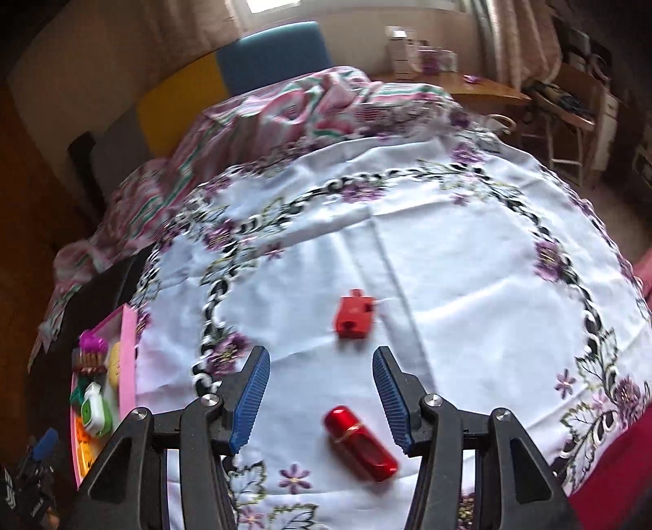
Operator: What is the distance between the camera and pixel (199, 320), in centimeters? Reply in plain English.
Robot: The camera is 29.3 cm from pixel (199, 320).
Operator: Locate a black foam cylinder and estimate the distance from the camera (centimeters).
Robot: No black foam cylinder in view, so I can't say.
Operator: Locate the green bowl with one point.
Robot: There isn't a green bowl in this view.
